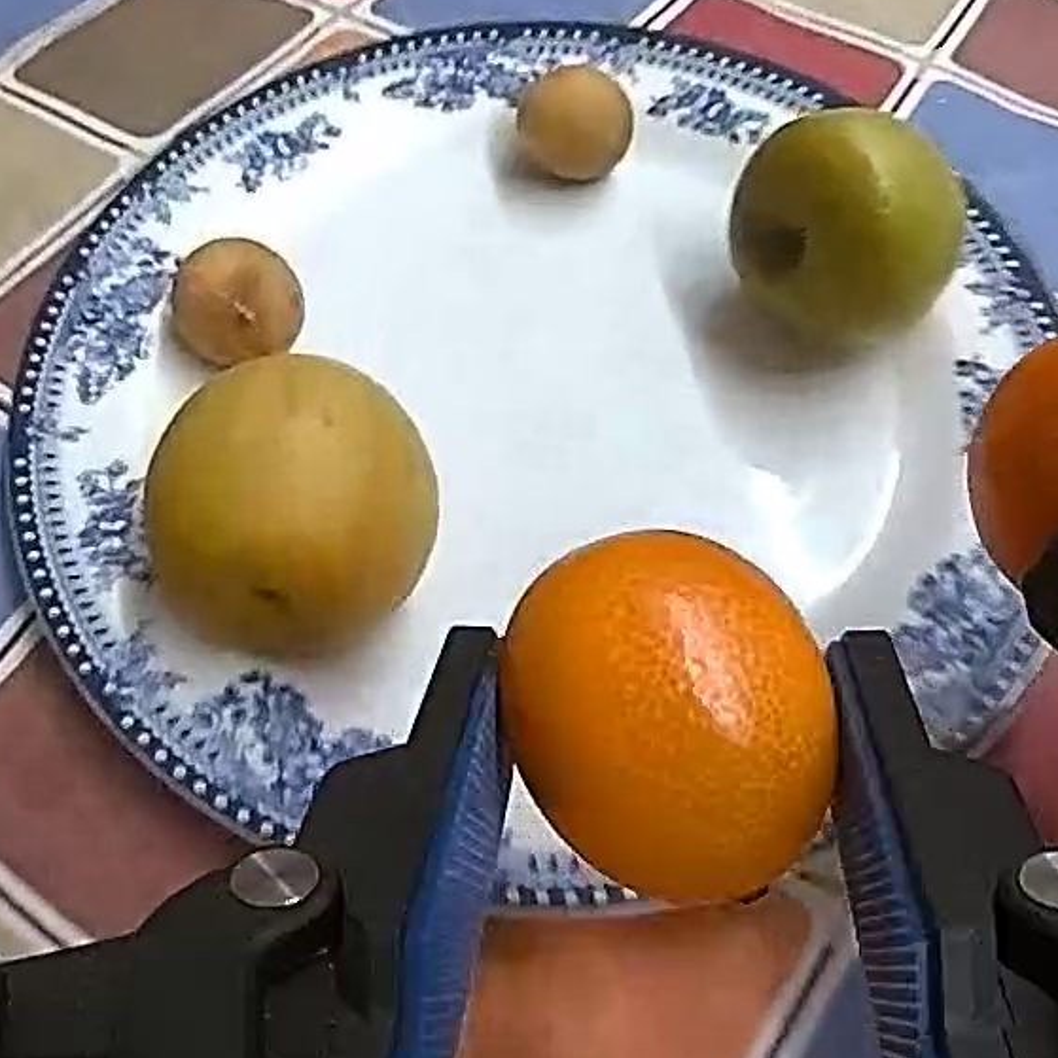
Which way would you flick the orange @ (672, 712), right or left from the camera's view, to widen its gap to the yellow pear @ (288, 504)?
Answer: right
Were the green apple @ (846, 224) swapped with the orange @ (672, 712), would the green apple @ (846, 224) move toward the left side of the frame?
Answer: yes
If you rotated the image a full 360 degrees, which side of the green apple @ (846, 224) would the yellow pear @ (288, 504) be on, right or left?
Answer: left
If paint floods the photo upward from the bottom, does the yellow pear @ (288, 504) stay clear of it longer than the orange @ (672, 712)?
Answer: yes
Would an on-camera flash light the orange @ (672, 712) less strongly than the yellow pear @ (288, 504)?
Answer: no
